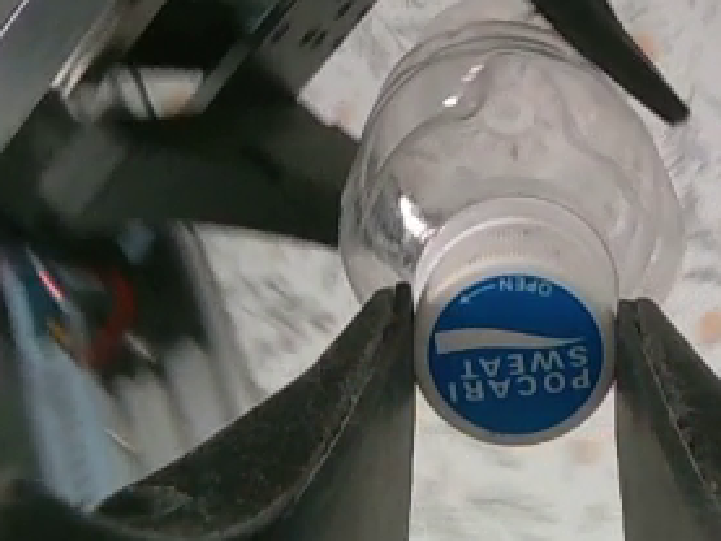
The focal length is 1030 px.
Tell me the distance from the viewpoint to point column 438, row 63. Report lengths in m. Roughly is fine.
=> 0.19 meters
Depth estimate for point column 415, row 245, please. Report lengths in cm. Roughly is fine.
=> 18 centimeters
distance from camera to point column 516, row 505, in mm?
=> 112 millimeters
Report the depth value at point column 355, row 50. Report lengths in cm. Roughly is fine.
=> 62 centimeters
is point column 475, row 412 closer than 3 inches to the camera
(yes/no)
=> no
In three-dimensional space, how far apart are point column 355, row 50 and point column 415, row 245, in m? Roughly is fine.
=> 0.46 meters
